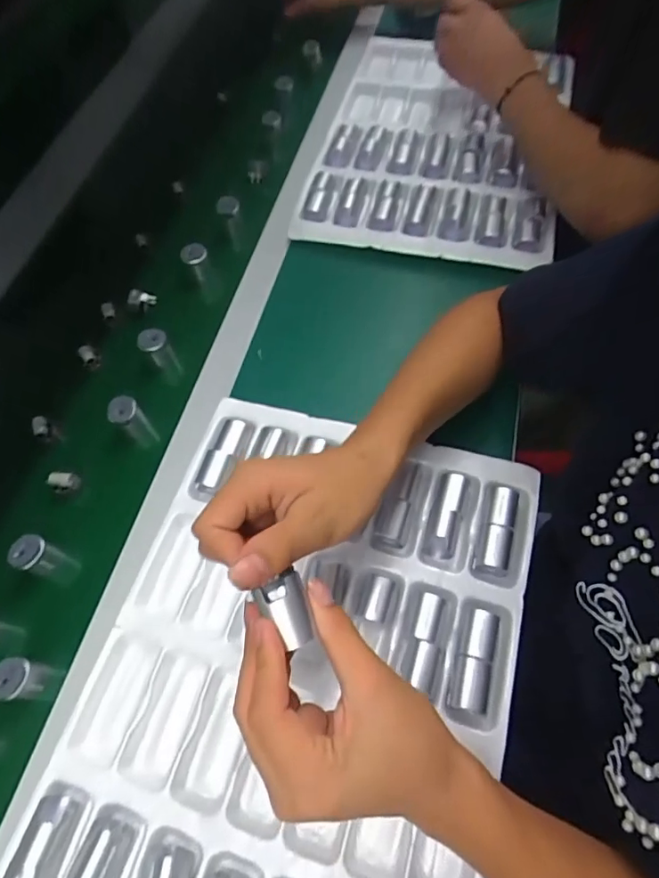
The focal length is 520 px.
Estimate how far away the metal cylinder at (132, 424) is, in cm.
56.2
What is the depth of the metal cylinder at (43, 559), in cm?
49.3
